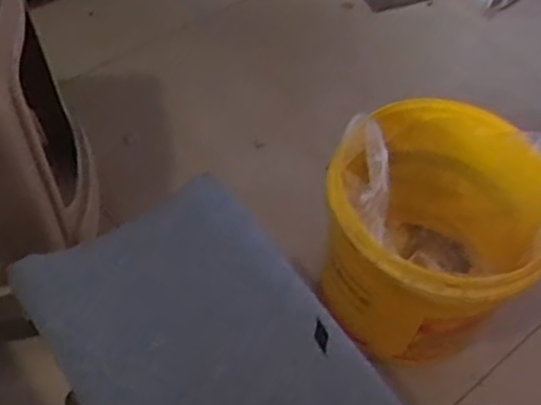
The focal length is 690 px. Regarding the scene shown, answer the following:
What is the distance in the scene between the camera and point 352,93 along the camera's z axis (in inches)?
55.17

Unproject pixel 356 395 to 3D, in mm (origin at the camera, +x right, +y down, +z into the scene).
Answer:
(67, 150, 540)

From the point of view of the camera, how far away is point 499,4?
137.9 cm

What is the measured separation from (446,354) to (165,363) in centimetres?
47.3

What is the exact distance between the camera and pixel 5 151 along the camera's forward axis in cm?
65.6

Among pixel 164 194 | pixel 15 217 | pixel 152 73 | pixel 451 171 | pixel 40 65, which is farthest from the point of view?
pixel 152 73

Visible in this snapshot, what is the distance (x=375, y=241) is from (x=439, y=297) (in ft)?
0.30

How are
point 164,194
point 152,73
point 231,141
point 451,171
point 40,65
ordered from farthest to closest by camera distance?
point 231,141, point 152,73, point 164,194, point 451,171, point 40,65

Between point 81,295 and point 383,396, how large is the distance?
25.5cm

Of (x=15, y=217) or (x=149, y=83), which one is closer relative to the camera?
(x=15, y=217)

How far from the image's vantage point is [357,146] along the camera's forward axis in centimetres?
78.0

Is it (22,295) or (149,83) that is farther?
(149,83)

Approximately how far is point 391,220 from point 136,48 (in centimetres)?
59.3

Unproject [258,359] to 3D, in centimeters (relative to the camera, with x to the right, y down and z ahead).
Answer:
(-0.9, 12.6, 55.5)

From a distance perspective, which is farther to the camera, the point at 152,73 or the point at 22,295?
the point at 152,73

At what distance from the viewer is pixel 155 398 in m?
0.53

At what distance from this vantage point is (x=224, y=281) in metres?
0.58

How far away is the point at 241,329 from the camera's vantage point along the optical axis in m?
0.57

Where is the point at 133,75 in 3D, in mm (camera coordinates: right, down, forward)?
(-262, -245, 1325)

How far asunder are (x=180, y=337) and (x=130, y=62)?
2.815ft

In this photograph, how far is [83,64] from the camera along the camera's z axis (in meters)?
1.30

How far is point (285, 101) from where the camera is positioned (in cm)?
142.2

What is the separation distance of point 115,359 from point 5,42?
0.32 metres
